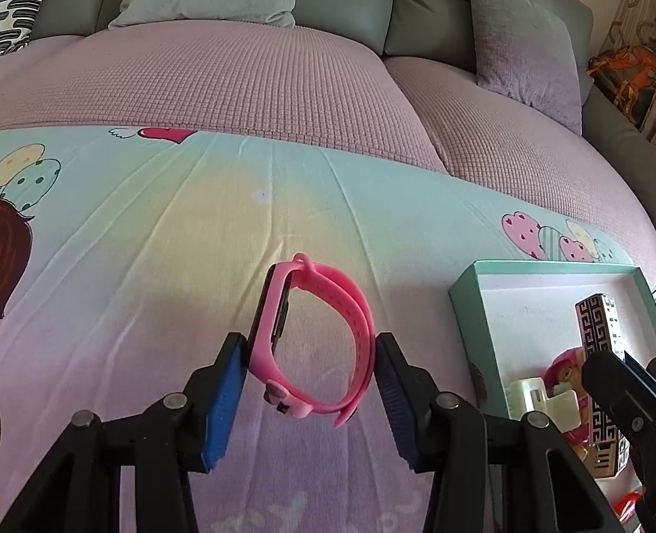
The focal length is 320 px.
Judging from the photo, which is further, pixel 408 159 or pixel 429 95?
pixel 429 95

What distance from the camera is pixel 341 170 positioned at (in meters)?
0.244

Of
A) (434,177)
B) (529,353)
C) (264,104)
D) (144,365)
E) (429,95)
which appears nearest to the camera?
(144,365)

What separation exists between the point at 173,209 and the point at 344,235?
0.110 m

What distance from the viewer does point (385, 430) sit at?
0.138 metres

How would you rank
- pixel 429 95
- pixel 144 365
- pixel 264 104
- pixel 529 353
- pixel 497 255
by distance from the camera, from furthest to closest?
pixel 429 95
pixel 264 104
pixel 497 255
pixel 529 353
pixel 144 365

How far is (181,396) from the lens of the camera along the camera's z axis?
3.03 inches

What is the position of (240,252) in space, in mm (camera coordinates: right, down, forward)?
(-49, -8, 176)

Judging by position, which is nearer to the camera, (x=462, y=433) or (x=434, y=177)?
(x=462, y=433)

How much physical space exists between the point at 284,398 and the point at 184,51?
466 millimetres

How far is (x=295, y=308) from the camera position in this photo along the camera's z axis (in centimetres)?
16.5

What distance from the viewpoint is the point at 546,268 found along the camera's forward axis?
0.646ft

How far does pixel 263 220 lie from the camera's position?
0.194m

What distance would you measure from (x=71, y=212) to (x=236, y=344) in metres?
0.159

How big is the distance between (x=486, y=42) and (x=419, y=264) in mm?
687

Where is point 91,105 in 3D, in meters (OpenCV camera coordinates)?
(-0.261, -0.180, 0.251)

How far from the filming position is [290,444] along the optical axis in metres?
0.126

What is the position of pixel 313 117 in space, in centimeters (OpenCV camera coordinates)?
(-1.4, -15.5, 30.8)

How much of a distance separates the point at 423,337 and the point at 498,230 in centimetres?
13.9

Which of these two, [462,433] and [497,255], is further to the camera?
[497,255]

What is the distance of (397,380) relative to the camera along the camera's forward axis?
0.092 meters

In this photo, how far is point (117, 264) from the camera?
5.92 inches

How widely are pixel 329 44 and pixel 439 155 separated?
33.3cm
